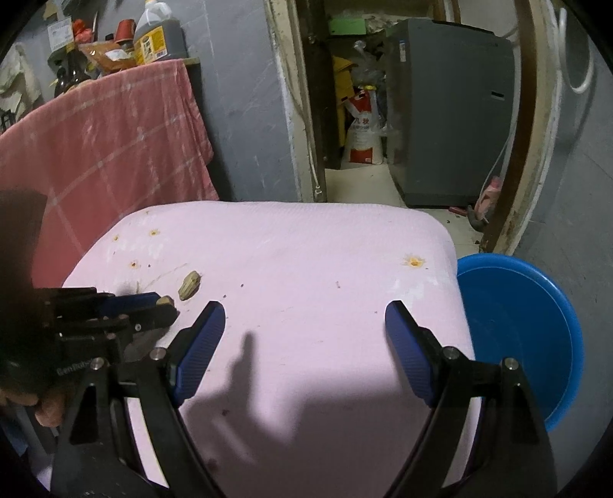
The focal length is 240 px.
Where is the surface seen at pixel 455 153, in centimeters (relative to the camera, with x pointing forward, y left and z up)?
(77.5, -63.9, 37.6)

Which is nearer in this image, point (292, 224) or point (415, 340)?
point (415, 340)

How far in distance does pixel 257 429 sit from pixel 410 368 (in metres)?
0.083

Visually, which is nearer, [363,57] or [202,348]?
[202,348]

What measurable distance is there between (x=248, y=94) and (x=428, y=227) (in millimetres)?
524

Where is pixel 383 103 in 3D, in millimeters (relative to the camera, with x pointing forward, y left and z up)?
(1207, -503, 865)

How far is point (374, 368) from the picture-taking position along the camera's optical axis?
0.110m

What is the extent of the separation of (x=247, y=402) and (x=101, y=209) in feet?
1.249

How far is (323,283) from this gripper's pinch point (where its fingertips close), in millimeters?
37

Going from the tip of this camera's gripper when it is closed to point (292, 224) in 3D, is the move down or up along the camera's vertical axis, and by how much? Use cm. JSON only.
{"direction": "up", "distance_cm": 5.4}

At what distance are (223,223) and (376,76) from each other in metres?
1.446

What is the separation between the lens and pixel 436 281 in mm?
146

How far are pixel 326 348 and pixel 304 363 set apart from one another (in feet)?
0.050

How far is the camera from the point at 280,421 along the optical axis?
0.313 feet

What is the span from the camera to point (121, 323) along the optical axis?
0.112 m

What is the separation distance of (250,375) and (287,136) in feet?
1.850

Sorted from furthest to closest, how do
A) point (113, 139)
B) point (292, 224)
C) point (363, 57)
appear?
point (363, 57) → point (113, 139) → point (292, 224)

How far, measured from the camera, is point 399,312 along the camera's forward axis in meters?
0.099

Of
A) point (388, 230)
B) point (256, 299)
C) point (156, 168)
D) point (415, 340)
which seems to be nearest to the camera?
point (415, 340)

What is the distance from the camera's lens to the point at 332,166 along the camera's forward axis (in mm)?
1431

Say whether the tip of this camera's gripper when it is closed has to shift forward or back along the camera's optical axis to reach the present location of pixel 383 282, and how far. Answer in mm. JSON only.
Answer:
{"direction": "forward", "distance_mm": 24}

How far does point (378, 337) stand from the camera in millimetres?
124

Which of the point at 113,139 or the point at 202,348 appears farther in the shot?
the point at 113,139

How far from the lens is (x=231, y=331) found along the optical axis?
0.144 metres

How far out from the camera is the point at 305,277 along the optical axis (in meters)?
0.171

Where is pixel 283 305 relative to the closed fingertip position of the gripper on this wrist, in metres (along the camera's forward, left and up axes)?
(0.025, 0.014, -0.005)

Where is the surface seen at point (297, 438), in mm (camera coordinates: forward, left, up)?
(87, 3, -97)
